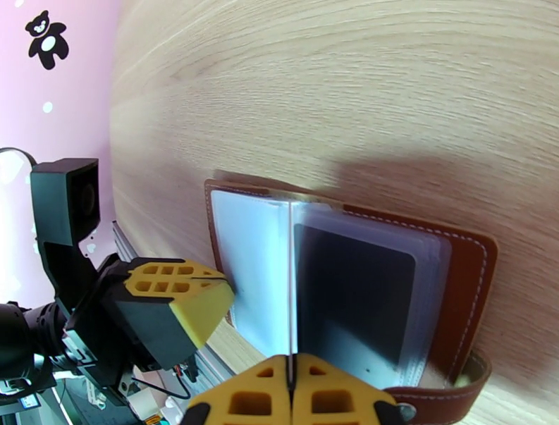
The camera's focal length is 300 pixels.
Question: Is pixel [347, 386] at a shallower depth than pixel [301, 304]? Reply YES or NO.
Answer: YES.

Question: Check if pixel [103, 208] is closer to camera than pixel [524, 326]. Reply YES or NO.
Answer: NO.

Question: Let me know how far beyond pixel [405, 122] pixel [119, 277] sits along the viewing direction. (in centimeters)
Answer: About 7.7 centimetres.

